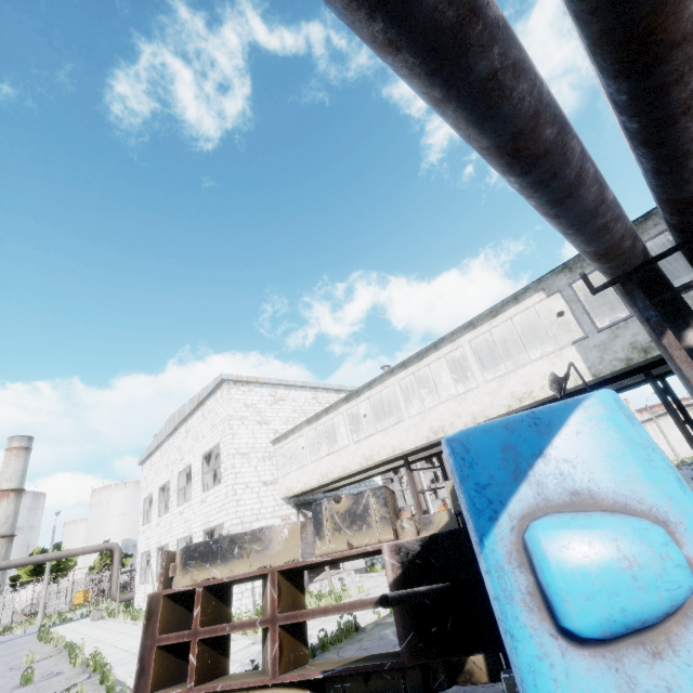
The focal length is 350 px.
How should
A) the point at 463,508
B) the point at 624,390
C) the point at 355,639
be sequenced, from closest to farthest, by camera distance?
the point at 463,508
the point at 355,639
the point at 624,390

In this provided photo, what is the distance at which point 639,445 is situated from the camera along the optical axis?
306cm

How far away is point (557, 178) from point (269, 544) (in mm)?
6662

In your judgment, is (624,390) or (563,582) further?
(624,390)

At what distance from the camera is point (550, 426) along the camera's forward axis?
11.0ft

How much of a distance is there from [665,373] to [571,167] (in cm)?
1002

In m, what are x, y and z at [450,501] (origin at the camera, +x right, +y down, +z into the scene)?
(1.49, 2.22, 4.95)

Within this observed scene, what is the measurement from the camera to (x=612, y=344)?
330 inches

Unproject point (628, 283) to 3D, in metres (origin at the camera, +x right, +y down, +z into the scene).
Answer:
(3.75, -0.84, 4.61)

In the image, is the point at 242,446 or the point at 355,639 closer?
the point at 355,639

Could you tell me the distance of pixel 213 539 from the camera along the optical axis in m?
6.57

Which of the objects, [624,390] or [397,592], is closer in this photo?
[397,592]

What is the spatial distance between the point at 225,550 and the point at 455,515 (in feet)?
13.9

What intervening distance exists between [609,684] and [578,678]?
179mm

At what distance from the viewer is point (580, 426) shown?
3266mm

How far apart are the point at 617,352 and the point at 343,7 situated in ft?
30.8

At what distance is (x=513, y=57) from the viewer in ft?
6.88

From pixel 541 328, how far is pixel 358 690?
1217 centimetres

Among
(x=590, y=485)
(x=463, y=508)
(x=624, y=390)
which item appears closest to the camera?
(x=590, y=485)

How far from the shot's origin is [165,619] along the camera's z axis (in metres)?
6.04

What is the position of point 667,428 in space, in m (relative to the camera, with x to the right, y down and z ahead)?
(59.94, 15.26, 64.69)

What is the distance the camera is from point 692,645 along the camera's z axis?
7.73 ft

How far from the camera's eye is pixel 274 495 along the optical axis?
59.5 ft
